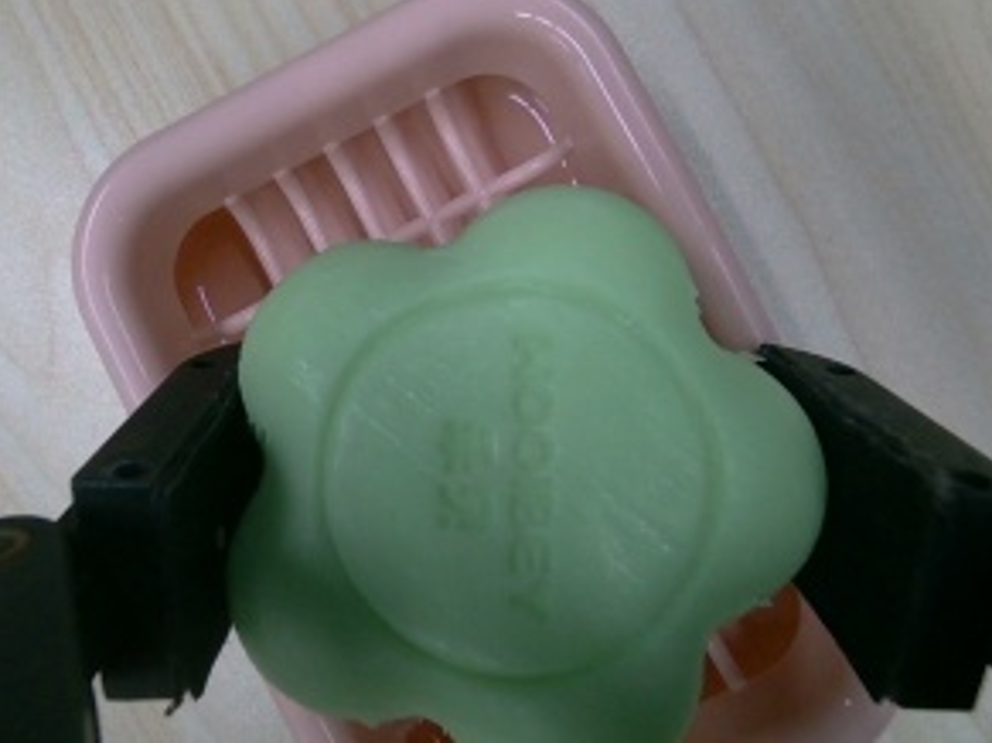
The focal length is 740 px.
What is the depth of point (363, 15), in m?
0.133
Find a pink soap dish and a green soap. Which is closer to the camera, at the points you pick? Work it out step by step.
Pink soap dish: pixel (468, 103), depth ≈ 11.1 cm
Green soap: pixel (540, 502), depth ≈ 6.8 cm
Compare the depths: 6.8 < 11.1
Closer to the camera: green soap
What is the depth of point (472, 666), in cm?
6.9
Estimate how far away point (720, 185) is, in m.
0.130
